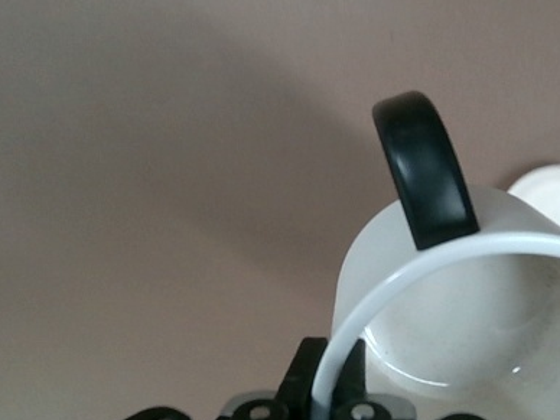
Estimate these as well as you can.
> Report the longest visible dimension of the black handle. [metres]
0.04 m, roughly.
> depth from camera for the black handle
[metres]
Estimated at 0.13 m.
